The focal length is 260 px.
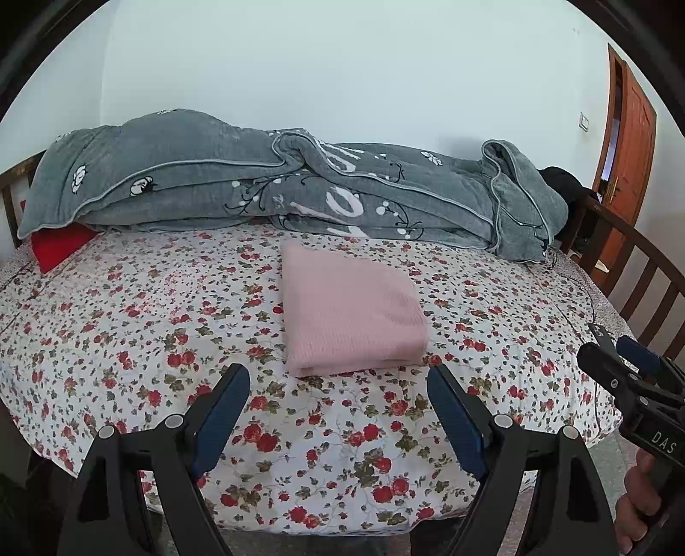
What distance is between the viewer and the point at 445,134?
804mm

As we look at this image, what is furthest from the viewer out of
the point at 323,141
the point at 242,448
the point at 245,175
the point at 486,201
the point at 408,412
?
the point at 323,141

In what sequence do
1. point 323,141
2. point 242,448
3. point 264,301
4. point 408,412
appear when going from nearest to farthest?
point 242,448
point 408,412
point 264,301
point 323,141

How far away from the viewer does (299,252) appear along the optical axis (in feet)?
1.506

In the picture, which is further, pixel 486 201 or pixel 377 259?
pixel 486 201

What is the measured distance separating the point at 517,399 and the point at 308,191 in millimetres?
586

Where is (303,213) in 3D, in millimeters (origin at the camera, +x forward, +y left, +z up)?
(607, 83, 202)

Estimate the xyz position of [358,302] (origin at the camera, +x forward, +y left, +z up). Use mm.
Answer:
(351, -27, -7)

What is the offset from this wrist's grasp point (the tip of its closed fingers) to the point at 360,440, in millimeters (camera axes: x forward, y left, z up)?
(126, -24, -122)

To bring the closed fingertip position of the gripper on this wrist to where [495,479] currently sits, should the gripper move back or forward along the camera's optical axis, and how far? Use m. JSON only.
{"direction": "back", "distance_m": 0.083}

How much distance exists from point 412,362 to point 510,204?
619 mm

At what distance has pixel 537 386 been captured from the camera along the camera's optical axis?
12.27 inches

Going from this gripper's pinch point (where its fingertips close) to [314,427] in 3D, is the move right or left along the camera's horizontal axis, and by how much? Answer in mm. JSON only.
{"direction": "left", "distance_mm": 26}

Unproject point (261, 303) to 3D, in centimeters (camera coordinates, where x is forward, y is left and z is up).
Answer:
(41.2, 12.3, -1.1)

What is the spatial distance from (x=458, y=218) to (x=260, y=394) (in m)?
0.635

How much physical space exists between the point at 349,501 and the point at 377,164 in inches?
29.73

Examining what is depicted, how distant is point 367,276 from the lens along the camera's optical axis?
0.415 metres

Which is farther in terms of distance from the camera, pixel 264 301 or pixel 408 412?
pixel 264 301

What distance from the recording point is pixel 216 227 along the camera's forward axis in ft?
2.005

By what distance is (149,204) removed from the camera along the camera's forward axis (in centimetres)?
49.6

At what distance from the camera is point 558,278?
0.636m

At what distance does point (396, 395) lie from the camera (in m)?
0.299

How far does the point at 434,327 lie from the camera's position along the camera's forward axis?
1.325 feet

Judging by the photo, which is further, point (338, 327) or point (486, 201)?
point (486, 201)

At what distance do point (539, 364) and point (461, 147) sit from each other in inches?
34.32

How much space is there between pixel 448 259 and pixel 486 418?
1.989 ft

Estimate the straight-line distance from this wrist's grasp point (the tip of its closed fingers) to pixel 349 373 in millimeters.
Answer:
197
